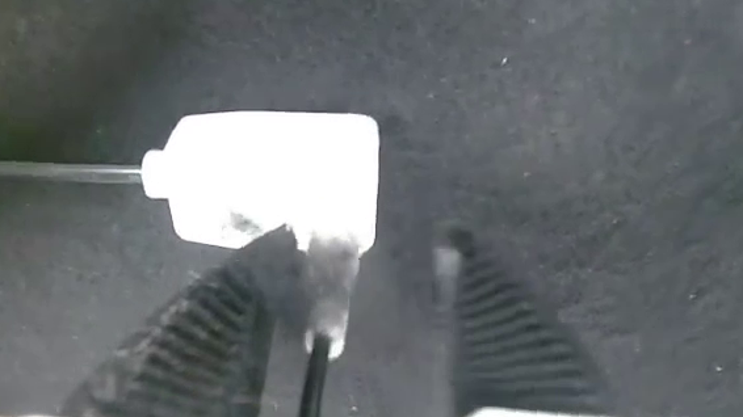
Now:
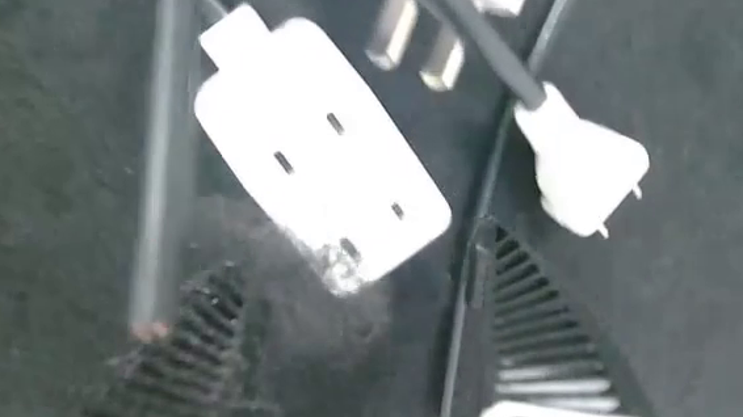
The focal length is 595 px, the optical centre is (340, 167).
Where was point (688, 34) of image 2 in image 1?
out of view
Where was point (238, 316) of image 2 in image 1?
on the gripper
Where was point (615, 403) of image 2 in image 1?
on the gripper
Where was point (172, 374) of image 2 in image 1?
on the gripper
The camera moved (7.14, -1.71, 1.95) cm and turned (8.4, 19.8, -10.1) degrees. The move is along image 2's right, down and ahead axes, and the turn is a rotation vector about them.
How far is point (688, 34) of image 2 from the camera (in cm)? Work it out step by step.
In image 1: out of view, so can't triangulate
Depth by eye: about 14.4 cm
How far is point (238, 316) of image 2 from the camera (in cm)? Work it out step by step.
In image 1: it moves with the camera, so can't triangulate
Depth by eye: about 10.4 cm
